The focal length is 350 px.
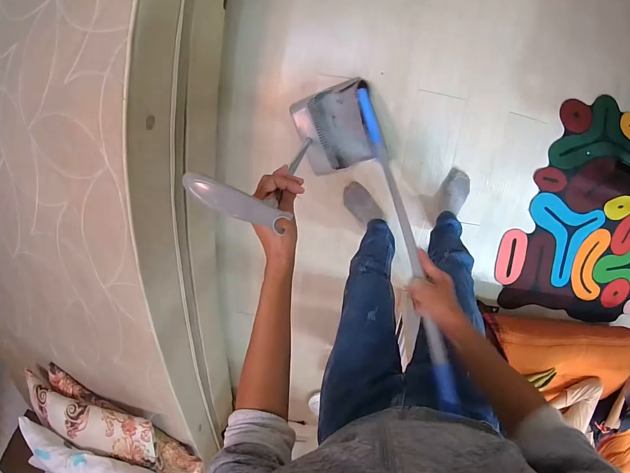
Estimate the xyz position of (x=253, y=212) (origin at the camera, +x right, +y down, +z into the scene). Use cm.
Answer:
(-6.5, -2.5, 36.7)

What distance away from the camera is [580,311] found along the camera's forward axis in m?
1.078

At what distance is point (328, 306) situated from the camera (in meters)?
1.182

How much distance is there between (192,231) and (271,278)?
0.652m

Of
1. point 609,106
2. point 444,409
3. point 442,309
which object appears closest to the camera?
point 444,409

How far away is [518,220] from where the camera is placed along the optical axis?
3.330ft

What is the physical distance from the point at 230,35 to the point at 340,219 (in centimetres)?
67.3

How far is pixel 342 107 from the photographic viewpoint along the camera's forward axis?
0.956 m

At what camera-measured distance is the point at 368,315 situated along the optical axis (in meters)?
0.633

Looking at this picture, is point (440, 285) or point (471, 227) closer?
point (440, 285)

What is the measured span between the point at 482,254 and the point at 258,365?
0.964m

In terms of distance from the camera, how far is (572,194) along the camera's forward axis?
928 millimetres

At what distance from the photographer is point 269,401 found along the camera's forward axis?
371mm

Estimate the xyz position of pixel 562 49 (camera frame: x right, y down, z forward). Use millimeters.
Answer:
(736, -596, 762)

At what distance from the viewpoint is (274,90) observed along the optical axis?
98.0 cm

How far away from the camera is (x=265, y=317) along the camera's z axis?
0.398 metres

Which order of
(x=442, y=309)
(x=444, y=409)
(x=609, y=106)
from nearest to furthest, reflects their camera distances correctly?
(x=444, y=409) < (x=442, y=309) < (x=609, y=106)

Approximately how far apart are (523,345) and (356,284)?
690mm

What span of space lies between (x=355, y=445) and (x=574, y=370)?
1.168 meters

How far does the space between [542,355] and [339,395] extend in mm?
862

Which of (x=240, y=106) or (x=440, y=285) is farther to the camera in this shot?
(x=240, y=106)

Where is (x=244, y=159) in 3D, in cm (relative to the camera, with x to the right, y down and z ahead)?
(-23.1, -24.8, 109.5)
